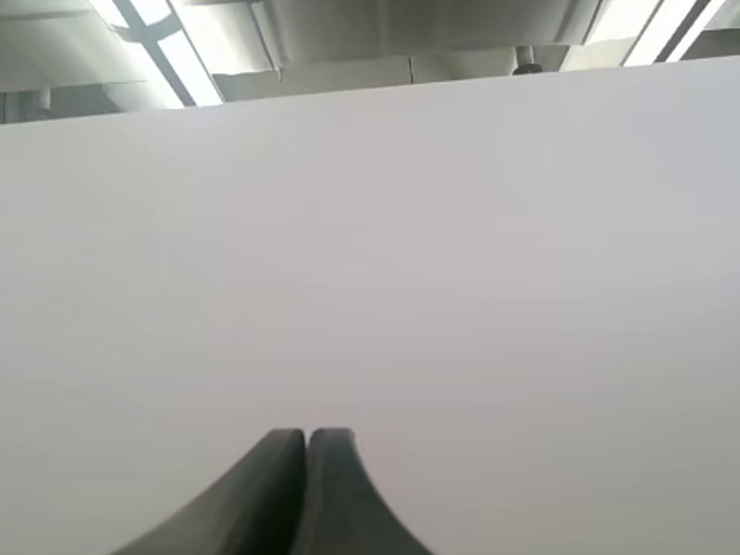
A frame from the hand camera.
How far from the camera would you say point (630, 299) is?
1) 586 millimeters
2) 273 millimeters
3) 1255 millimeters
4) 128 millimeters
1

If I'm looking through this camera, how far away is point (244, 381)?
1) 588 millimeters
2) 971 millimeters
1

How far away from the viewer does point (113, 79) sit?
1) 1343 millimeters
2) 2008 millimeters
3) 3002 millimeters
3

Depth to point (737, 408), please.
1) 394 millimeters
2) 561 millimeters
2

